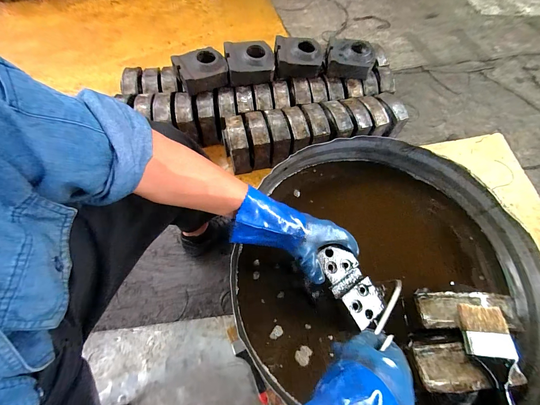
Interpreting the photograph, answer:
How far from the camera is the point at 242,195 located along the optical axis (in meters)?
0.391

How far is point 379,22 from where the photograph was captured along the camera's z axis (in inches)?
65.06

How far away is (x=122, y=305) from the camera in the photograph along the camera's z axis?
78.4 cm

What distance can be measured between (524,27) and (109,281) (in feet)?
8.815

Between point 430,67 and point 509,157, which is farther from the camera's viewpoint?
point 430,67

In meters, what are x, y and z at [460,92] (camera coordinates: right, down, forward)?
(1.007, -0.582, 1.336)

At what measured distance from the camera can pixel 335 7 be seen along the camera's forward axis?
1.679m

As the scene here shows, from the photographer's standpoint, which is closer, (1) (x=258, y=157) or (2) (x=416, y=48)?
(1) (x=258, y=157)

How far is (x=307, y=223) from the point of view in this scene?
44.0 cm

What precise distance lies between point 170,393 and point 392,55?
6.096 ft

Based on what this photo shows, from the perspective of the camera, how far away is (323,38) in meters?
1.449

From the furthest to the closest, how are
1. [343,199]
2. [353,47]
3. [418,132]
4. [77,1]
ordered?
1. [77,1]
2. [418,132]
3. [353,47]
4. [343,199]

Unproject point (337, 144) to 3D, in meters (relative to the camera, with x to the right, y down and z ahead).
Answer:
(0.161, -0.139, 0.600)

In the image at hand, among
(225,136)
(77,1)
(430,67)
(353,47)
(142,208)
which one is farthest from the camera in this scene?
(77,1)

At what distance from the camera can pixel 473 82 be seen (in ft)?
4.533

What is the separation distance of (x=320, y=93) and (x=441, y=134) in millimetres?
641

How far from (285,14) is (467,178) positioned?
1724 mm

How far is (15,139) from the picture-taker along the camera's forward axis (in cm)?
20.3

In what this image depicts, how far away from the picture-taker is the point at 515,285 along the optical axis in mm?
505

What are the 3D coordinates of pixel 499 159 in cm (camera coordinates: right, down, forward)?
(102.6, -19.2, 112.8)

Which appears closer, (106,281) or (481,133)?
(106,281)

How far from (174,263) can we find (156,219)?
0.456 meters

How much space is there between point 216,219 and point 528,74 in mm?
1972
